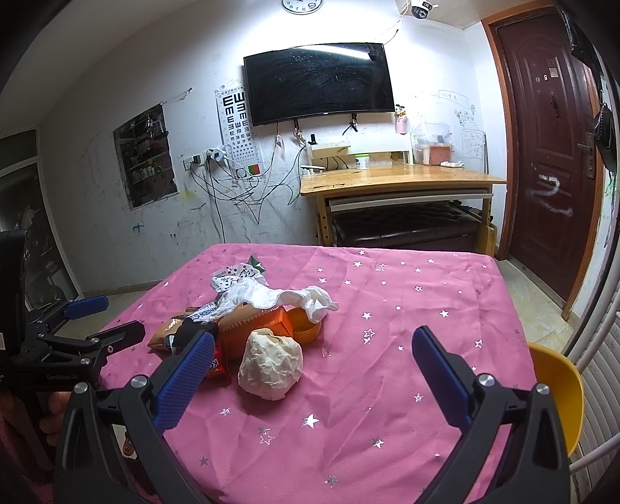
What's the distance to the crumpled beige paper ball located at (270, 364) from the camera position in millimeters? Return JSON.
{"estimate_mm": 184}
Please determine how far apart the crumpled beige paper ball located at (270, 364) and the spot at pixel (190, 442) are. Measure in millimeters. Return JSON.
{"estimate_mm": 119}
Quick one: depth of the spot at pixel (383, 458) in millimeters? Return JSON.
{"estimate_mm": 134}
